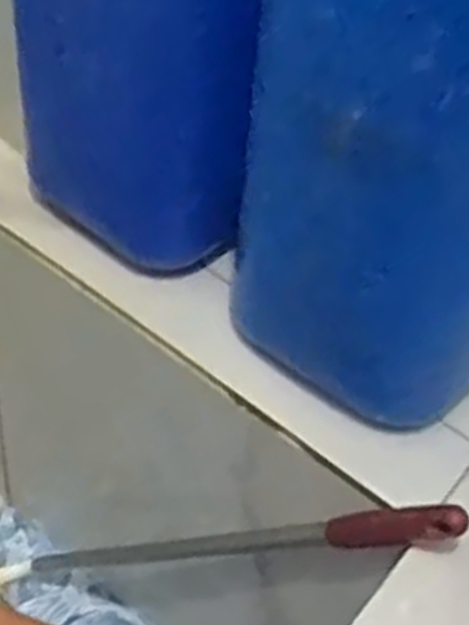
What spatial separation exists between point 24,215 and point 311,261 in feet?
0.908

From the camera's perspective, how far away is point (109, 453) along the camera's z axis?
0.929 metres

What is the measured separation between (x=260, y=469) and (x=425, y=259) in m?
0.224

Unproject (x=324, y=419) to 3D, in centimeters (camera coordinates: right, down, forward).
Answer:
(5.8, 6.8, 64.2)

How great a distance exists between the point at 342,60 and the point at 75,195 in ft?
0.939

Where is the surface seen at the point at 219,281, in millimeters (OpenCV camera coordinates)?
(-11, -22, 707)

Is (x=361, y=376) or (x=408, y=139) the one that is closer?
(x=408, y=139)

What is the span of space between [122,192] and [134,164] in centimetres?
2.8

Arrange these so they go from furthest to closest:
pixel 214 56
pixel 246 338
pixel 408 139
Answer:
pixel 246 338 > pixel 214 56 > pixel 408 139

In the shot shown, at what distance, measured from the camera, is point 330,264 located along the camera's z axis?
21.54 inches

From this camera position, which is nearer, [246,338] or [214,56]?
[214,56]

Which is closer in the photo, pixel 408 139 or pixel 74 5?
pixel 408 139

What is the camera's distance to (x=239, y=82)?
547mm

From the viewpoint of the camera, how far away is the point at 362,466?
630mm

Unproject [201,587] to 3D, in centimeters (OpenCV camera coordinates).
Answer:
(-3.1, 25.7, 94.4)

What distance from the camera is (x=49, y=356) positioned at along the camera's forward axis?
0.860 m

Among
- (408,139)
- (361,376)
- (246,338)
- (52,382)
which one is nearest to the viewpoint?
(408,139)

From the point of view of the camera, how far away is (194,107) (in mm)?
577

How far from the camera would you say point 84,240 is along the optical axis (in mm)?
719

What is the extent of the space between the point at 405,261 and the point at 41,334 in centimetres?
41.0

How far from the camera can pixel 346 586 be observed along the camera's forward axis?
0.715 meters

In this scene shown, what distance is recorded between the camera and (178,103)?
583mm

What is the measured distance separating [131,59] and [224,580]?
541mm
